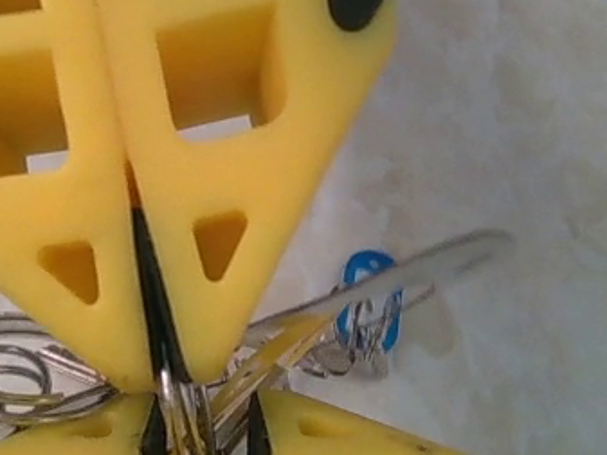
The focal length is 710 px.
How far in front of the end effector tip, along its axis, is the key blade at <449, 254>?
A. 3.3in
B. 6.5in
B. 6.5in
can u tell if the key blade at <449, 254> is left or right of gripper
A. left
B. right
B. right
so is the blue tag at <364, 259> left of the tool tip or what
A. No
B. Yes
A. No
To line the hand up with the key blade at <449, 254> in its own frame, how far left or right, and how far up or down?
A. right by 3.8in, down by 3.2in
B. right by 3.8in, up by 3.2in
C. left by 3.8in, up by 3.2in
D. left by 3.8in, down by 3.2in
A. right by 3.8in, down by 3.2in
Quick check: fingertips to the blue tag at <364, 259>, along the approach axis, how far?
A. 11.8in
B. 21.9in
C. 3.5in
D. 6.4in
D. 6.4in
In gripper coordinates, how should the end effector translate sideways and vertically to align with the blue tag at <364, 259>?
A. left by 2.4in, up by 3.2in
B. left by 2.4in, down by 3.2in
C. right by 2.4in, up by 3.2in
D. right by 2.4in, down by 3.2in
D. right by 2.4in, down by 3.2in
